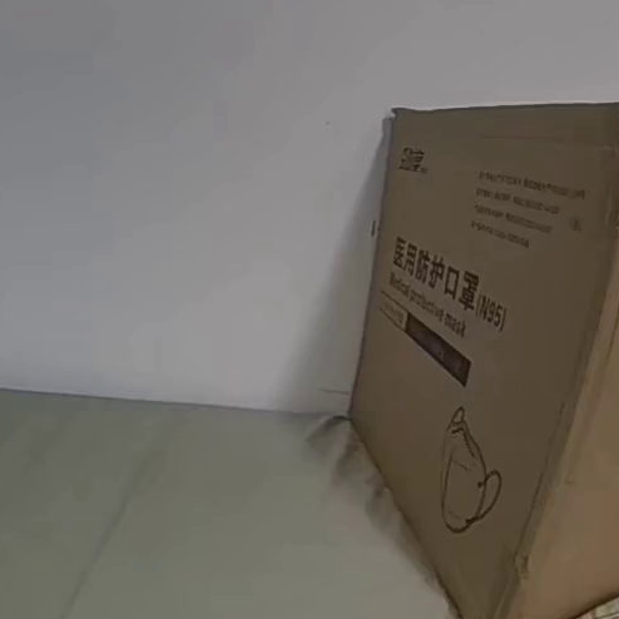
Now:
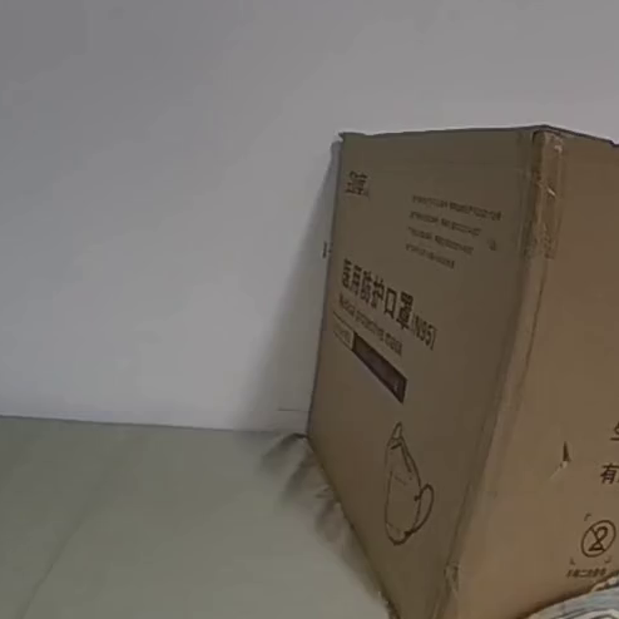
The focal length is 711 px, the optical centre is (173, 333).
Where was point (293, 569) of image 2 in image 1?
[349, 556]
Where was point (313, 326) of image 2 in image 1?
[359, 306]
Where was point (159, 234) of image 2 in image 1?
[205, 207]
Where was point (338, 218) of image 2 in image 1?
[390, 195]
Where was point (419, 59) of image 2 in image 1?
[473, 36]
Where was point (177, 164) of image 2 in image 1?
[225, 135]
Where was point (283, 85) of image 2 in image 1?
[336, 58]
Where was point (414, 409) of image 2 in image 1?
[478, 392]
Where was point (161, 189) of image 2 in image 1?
[208, 161]
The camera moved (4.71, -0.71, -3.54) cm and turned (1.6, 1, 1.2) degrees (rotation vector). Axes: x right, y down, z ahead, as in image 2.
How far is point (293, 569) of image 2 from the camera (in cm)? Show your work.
Same point in image 1: (349, 556)
Lens distortion: too large to triangulate
Depth by eye ≈ 76.2 cm
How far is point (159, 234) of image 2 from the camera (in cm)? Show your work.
Same point in image 1: (205, 207)
Lens distortion: small
With the camera's turn undone = (205, 207) rotated by (-1.6, -1, -1.2) degrees = (190, 227)
Parallax in x = 190 - 159 = 31 px
Pixels from centre = 190 - 173 = 17 px
Depth = (focal length × move right - pixels from centre × move ahead) / parallax = (711 × 4.71 - 17 × (-3.54)) / 31 = (3348.81 - (-60.18)) / 31 = 3408.99 / 31 = 110.0 cm
